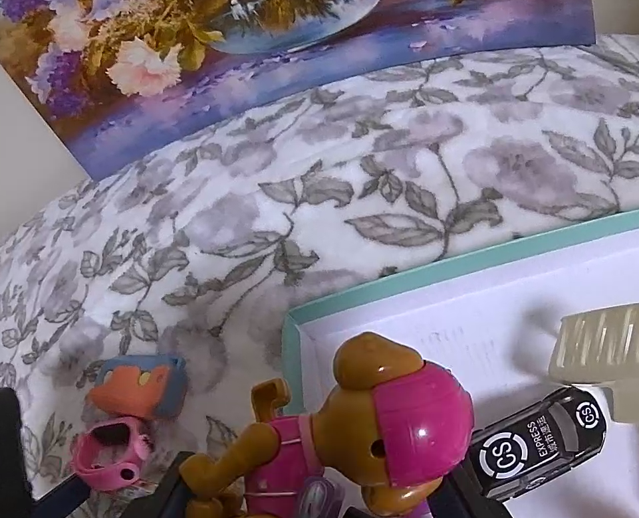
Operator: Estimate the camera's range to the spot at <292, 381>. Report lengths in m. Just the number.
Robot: 0.184
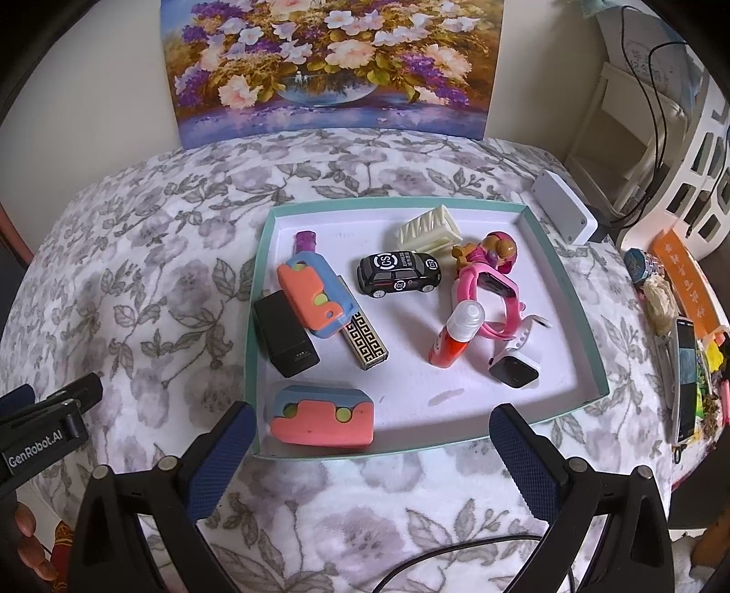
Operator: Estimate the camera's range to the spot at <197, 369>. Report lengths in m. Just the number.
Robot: 0.208
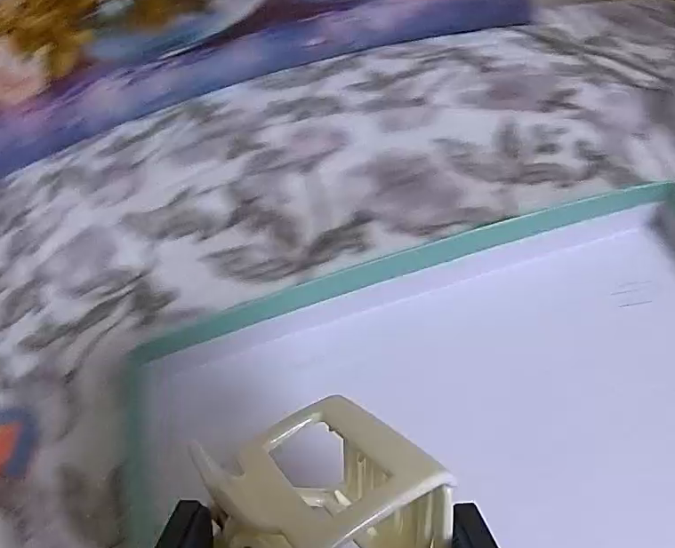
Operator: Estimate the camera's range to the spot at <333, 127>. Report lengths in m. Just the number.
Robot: 0.364
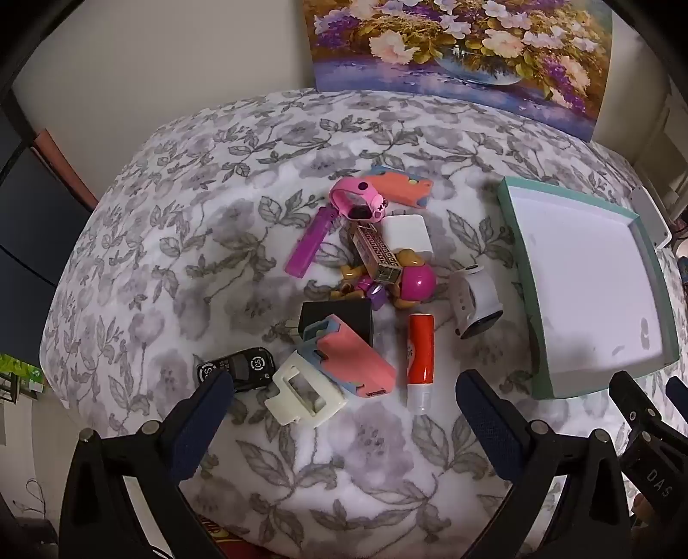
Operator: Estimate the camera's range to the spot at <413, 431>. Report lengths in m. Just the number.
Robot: 0.177
